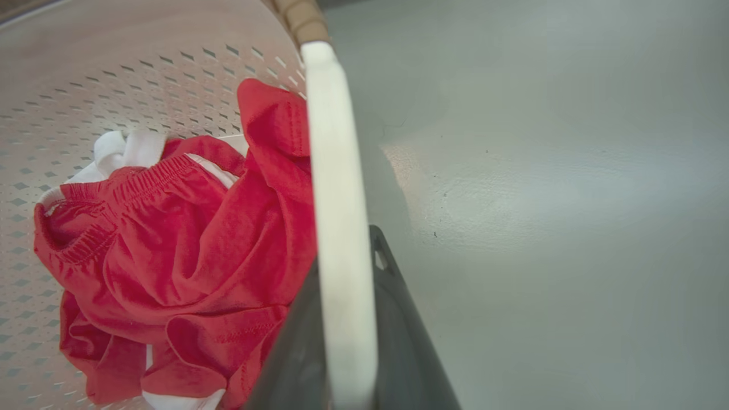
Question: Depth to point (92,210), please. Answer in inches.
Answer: 8.3 inches.

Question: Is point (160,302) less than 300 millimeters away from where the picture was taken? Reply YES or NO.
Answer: YES.

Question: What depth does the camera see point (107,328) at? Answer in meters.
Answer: 0.205 meters.

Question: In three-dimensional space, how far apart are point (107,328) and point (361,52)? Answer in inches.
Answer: 11.2 inches.

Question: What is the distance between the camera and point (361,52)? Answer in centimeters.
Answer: 21.7 centimeters.

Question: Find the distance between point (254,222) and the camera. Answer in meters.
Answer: 0.171 meters.

